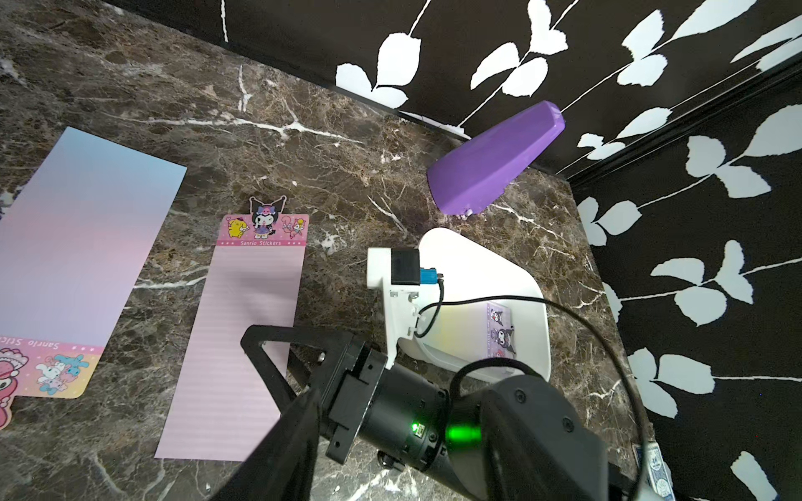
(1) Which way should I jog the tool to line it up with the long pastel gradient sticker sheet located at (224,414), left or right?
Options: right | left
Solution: left
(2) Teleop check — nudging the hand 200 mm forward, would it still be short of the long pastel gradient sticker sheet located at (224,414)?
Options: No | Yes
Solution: No
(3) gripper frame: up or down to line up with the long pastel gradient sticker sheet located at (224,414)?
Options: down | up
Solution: down
